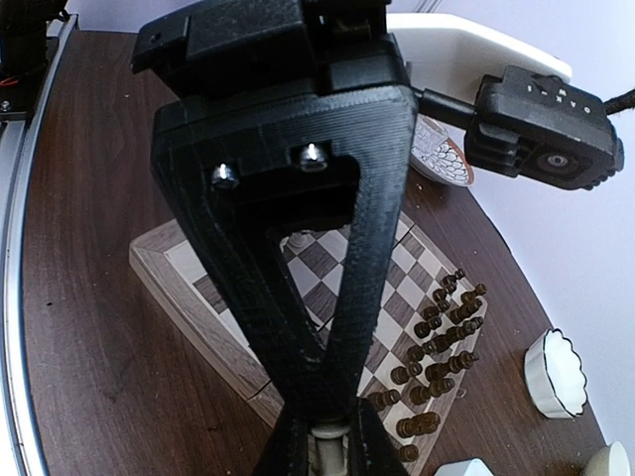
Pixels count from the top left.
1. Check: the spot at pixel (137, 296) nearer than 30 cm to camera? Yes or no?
yes
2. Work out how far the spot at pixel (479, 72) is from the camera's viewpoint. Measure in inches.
3.6
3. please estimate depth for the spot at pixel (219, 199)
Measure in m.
0.078
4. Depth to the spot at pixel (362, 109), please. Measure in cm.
6.7
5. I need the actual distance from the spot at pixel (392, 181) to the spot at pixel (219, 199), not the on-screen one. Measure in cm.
4.0
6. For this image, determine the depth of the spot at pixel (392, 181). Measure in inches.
2.7
